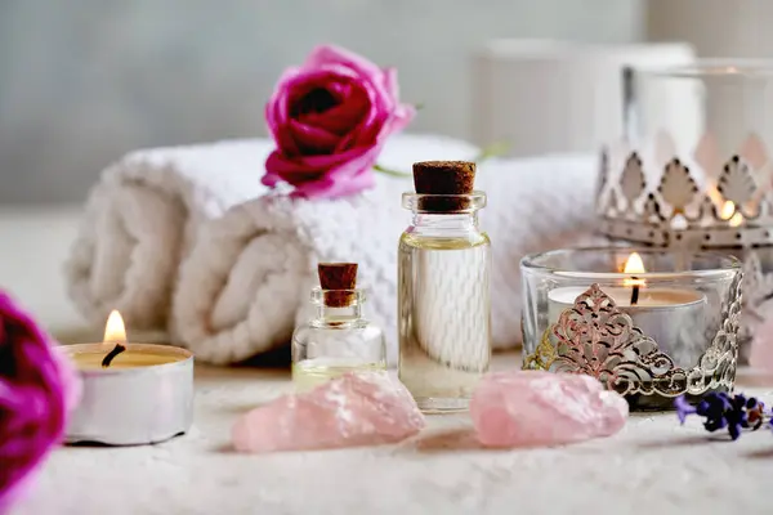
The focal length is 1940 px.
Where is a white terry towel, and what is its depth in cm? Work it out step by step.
Pixel: (365, 231)
Endpoints: (175, 300), (593, 196)
Apparent span = √((593 - 175)² + (300 - 196)²) = 431 px
True span ≈ 12.1 cm
Depth = focal length · true span / apparent span = 1940 · 12.1 / 431 = 54.5 cm
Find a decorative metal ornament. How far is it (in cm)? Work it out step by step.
Pixel: (634, 349)
Endpoints: (539, 344), (734, 359)
Apparent span = √((734 - 539)² + (359 - 344)²) = 196 px
True span ≈ 4.9 cm
Depth = focal length · true span / apparent span = 1940 · 4.9 / 196 = 48.5 cm
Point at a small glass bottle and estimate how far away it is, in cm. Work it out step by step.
Pixel: (445, 287)
Endpoints: (442, 411), (445, 161)
Apparent span = √((445 - 442)² + (411 - 161)²) = 250 px
True span ≈ 6.3 cm
Depth = focal length · true span / apparent span = 1940 · 6.3 / 250 = 48.9 cm
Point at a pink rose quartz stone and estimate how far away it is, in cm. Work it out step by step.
Pixel: (333, 416)
Endpoints: (232, 434), (415, 403)
Apparent span = √((415 - 232)² + (434 - 403)²) = 186 px
True span ≈ 4.3 cm
Depth = focal length · true span / apparent span = 1940 · 4.3 / 186 = 44.8 cm
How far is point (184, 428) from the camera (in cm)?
46.3
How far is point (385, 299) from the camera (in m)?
0.534
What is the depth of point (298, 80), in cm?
53.6
